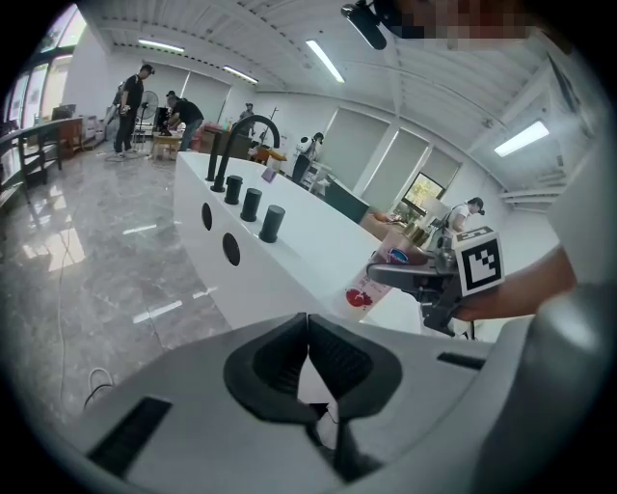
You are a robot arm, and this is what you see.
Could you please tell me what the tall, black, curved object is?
A faucet
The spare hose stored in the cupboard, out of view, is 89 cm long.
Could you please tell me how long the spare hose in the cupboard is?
The spare hose is 89 cm long.
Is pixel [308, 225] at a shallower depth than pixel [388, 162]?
yes
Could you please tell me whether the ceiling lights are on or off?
On
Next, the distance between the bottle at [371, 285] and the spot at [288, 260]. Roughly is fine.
0.19 meters
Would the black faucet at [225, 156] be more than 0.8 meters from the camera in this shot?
no
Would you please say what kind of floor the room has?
Shiny grey tiled floor
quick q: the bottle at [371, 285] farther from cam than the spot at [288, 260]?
no
